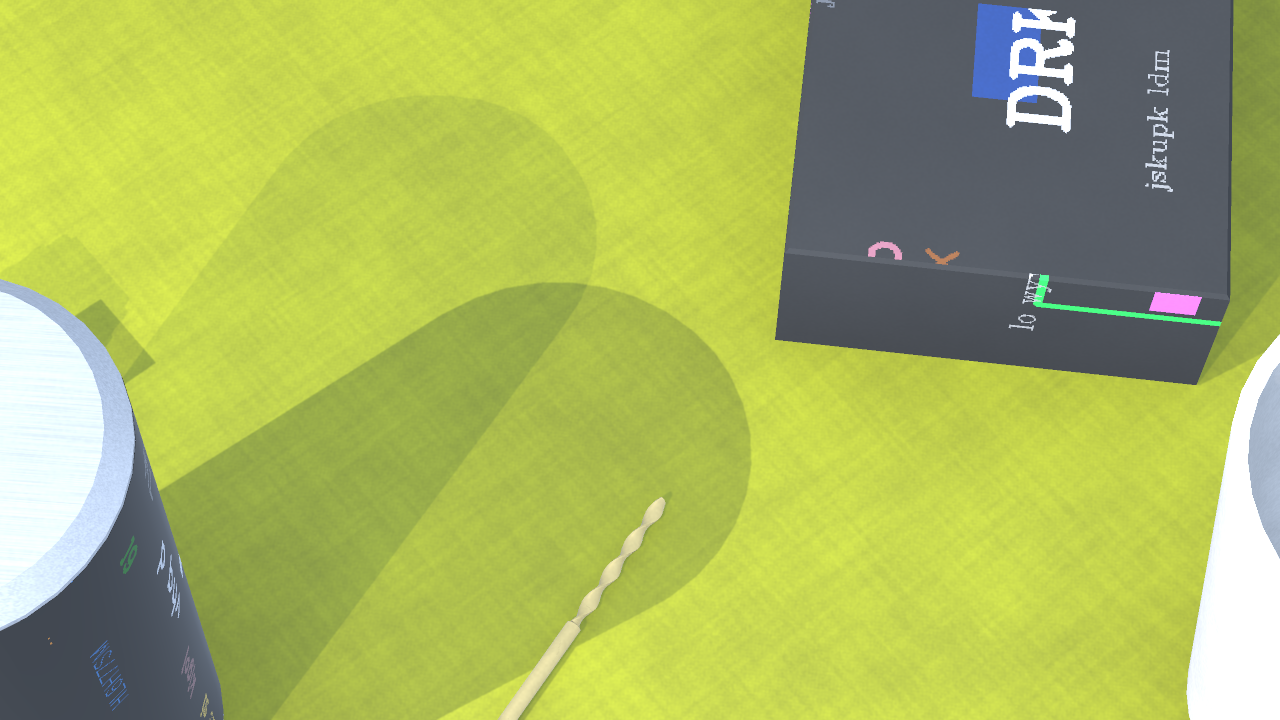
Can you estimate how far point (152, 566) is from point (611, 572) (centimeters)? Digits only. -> 12.2
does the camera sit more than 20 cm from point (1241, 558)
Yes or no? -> yes
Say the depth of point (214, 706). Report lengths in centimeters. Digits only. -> 50.4
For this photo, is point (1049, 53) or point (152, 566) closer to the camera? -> point (152, 566)
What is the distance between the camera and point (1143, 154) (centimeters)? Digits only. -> 54.5
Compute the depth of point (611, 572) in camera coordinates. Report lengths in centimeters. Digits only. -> 53.5
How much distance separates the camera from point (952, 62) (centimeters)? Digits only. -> 55.6
